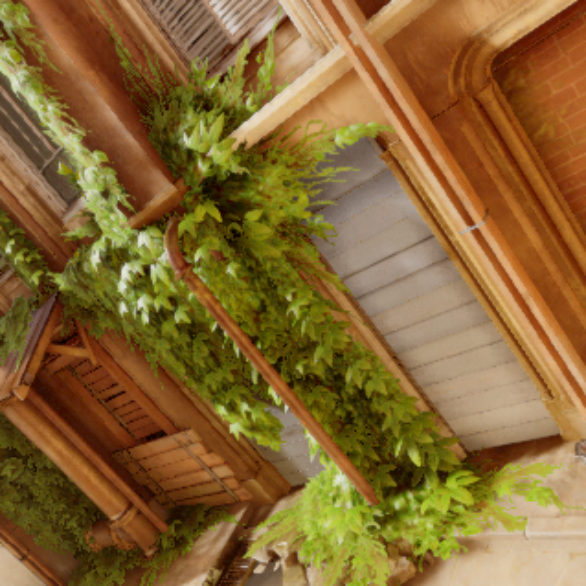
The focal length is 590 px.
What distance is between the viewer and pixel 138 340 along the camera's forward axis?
7.85 m

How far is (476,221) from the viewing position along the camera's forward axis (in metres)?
5.22

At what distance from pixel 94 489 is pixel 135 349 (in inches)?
111

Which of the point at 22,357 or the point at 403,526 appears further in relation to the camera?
the point at 22,357

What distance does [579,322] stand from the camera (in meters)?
5.66

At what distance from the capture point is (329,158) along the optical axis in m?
5.78

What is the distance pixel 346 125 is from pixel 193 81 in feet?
5.56

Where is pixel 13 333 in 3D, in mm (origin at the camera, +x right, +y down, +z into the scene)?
(-3958, 581, 7892)

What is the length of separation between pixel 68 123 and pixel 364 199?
313 centimetres

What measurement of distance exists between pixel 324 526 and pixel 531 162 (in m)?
4.84

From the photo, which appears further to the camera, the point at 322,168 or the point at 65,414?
the point at 65,414

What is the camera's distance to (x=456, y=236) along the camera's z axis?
5.65 m

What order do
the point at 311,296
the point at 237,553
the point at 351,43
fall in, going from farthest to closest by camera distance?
the point at 237,553 > the point at 311,296 > the point at 351,43

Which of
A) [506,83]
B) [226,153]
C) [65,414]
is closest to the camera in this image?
[506,83]

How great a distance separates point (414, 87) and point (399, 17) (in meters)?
0.55

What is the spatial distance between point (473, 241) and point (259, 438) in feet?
13.1

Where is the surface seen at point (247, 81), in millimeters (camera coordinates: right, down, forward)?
(-475, -1992, 5768)

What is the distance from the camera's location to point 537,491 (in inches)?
244

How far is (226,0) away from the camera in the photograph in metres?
5.31

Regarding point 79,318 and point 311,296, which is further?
point 79,318

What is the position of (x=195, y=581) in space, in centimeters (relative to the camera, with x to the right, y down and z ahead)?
(-145, 425, 821)

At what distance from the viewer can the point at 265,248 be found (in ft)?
20.5

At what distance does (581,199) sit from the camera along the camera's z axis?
553cm
